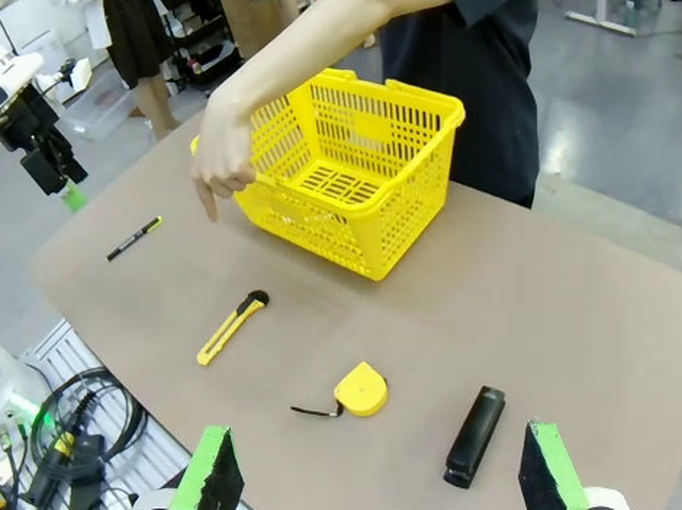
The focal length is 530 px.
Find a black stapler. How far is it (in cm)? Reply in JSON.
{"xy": [473, 436], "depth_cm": 55.9}
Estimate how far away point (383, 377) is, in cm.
66.7
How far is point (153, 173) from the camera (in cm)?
106.6
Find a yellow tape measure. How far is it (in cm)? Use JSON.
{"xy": [360, 389], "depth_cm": 63.9}
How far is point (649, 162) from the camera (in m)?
2.160
